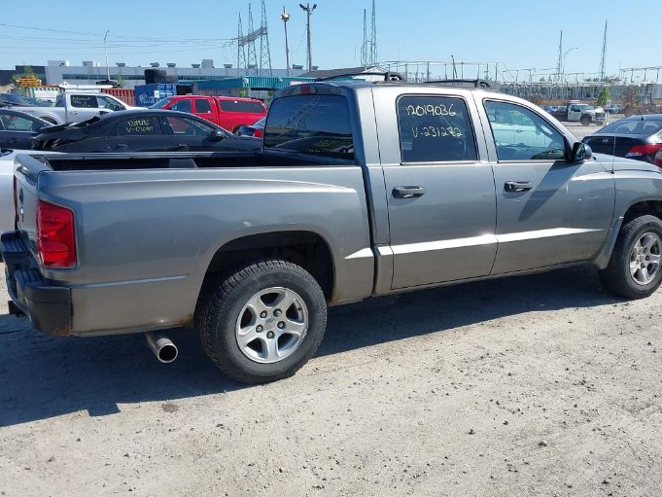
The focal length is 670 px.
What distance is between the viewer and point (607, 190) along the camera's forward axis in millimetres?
5578

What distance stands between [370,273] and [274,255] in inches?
25.8

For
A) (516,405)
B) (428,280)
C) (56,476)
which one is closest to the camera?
(56,476)

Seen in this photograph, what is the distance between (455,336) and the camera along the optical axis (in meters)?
5.17

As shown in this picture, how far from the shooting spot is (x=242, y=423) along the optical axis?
383cm

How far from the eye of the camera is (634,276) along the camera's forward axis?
19.6ft

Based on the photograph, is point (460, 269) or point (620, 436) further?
point (460, 269)

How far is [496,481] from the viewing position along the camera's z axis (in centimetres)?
324

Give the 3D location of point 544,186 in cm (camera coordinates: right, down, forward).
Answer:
(169, -49, 524)

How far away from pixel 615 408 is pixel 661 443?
0.41 meters

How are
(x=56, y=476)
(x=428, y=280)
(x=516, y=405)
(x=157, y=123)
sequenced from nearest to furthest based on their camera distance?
(x=56, y=476) → (x=516, y=405) → (x=428, y=280) → (x=157, y=123)

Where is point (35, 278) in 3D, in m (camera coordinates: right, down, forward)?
(-1.66, 0.17, 3.85)

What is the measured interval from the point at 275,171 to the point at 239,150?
1930mm

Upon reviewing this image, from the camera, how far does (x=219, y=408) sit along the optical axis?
4011 mm

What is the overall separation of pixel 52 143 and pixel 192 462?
8.92 meters

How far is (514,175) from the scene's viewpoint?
5.08 m

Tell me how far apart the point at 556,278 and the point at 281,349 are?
12.0 ft

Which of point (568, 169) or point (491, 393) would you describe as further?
point (568, 169)

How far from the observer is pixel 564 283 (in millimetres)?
6629

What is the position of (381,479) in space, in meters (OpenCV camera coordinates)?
(0.25, 1.13, 3.28)

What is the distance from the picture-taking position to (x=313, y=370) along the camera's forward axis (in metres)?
4.59

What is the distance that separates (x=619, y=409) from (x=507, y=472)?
1.05 meters

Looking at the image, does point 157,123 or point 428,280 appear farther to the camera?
point 157,123
